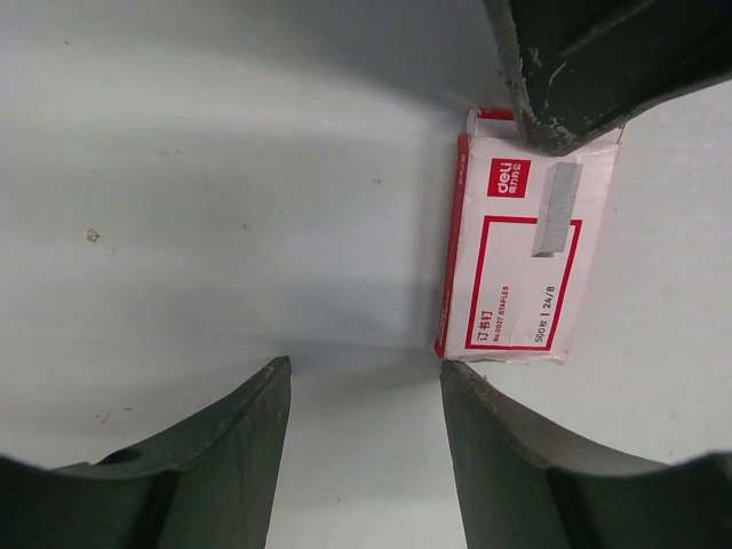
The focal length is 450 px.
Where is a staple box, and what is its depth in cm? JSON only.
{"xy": [520, 257], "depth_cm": 12.3}
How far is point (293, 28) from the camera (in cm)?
10.8
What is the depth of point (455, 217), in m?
0.122
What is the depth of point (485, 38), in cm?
10.8
